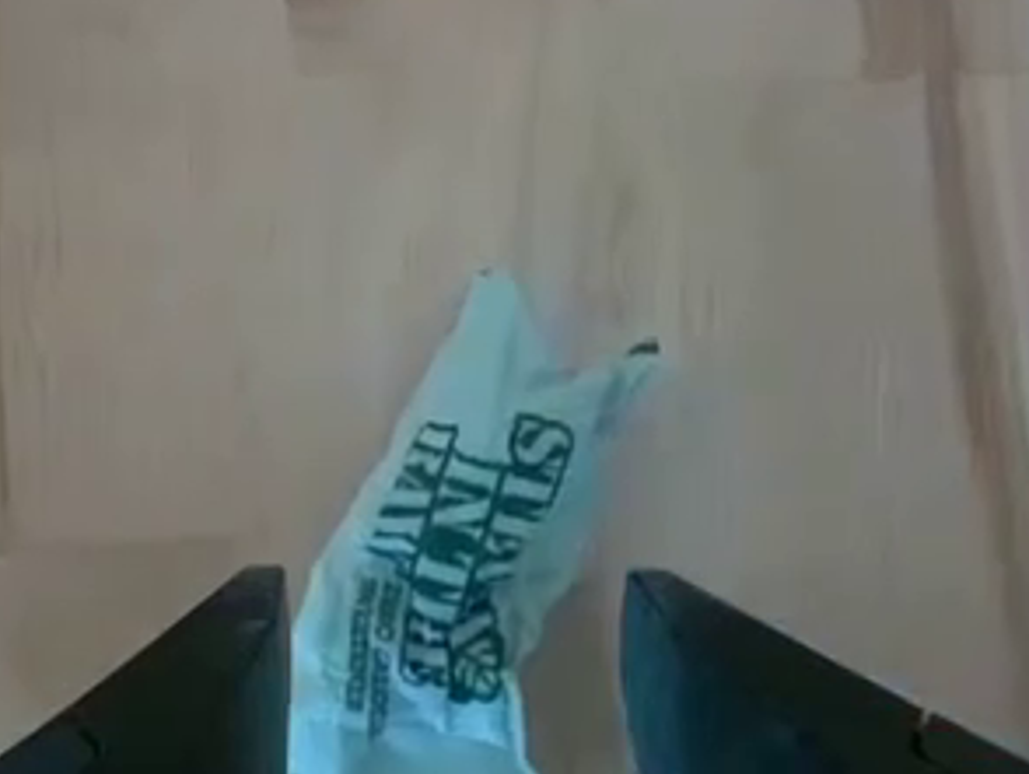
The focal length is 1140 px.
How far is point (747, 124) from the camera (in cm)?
12.6
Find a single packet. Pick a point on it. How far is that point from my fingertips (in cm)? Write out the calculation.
Where the fingertips would meet: pixel (462, 619), depth ≈ 11.0 cm
Single packet: pixel (435, 604), depth ≈ 11.1 cm
Forward = object depth - fingertip depth = 11.1 - 11.0 = 0.1 cm
Right of the fingertips ≈ -0.2 cm
Down from the fingertips ≈ -0.1 cm
Total distance = √(forward² + right² + down²) = √(0.1² + (-0.2)² + (-0.1)²) = 0.2 cm
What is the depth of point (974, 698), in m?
0.121
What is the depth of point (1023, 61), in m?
0.127
